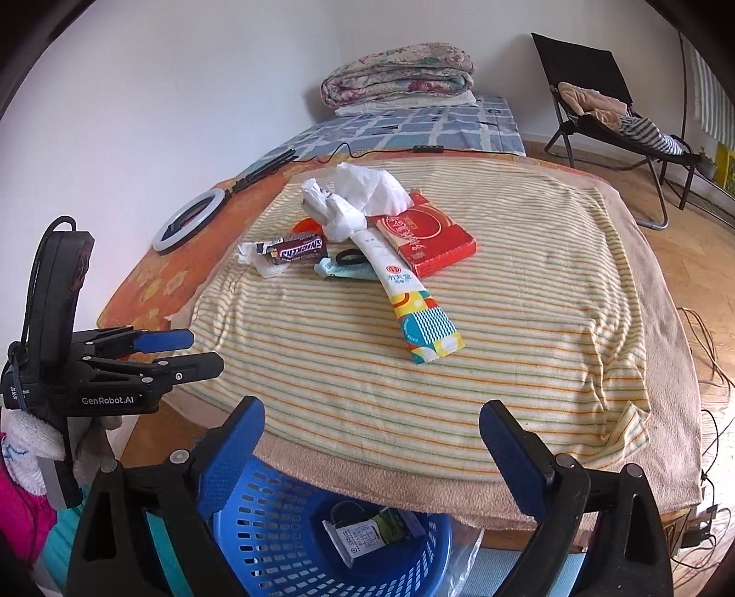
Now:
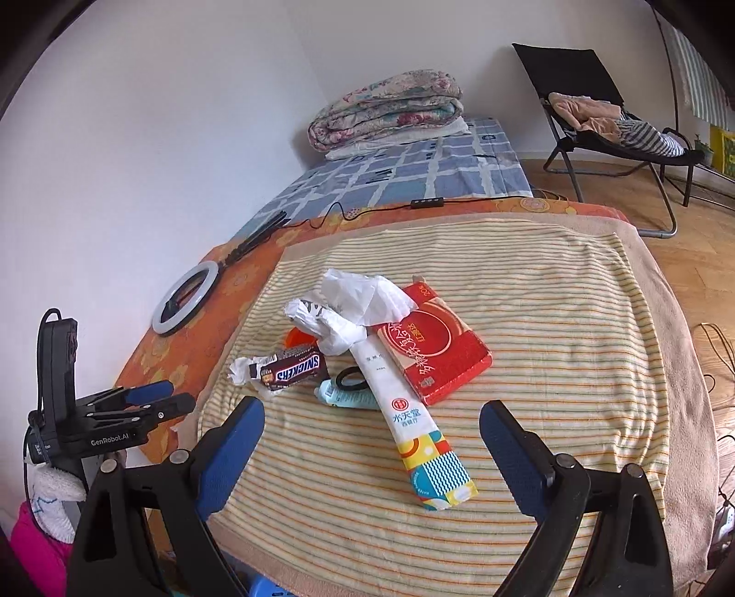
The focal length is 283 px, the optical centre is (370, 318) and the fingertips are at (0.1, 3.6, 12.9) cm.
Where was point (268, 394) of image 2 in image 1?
[270, 273]
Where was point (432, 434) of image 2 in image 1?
[421, 292]
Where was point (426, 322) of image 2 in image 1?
[419, 216]
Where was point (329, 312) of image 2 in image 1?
[337, 196]
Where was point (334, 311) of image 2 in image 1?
[342, 197]
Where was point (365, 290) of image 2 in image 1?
[371, 177]
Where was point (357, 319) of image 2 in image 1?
[361, 206]
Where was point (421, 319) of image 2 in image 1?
[416, 215]
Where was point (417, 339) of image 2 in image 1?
[412, 227]
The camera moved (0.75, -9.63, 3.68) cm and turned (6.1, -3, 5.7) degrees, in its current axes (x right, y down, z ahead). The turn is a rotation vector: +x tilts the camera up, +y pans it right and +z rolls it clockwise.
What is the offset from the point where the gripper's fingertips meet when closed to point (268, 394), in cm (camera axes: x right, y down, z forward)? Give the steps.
Match in image 1: (270, 273)
Lens distortion: too large to triangulate
Depth by eye ~ 30.9 cm
Right of the camera ~ -11.9 cm
Down from the camera ~ 8.9 cm
From the fingertips = (right, down, depth) - fingertips = (-11.9, 8.9, 30.9) - (0.1, 3.6, 12.9) = (-12.0, 5.3, 18.0) cm
Would closing now pinch that exact spot? no
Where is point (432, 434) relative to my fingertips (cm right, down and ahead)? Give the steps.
Match in image 1: (421, 292)
Lens distortion: too large to triangulate
Depth by eye ~ 21.2 cm
Right of the camera ~ 5.0 cm
Down from the camera ~ 9.4 cm
From the fingertips = (right, down, depth) - fingertips = (5.0, 9.4, 21.2) - (0.1, 3.6, 12.9) = (4.9, 5.8, 8.3) cm
Would closing now pinch that exact spot? no
